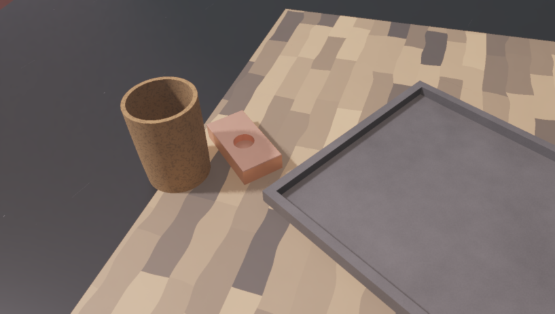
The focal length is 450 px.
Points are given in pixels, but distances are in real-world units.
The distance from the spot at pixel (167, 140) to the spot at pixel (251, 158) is 7.2 cm.
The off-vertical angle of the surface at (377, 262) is 90°.
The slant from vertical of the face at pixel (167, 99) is 0°.
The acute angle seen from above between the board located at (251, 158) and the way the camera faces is 28°.
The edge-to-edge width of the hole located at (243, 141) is 1.8 cm.
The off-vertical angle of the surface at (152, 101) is 0°.
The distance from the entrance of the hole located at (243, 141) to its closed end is 0.7 cm.
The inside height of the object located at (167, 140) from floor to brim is 7.2 cm.
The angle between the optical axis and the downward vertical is 45°.
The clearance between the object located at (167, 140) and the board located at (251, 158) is 1.1 cm.
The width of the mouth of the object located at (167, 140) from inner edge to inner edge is 4.9 cm.
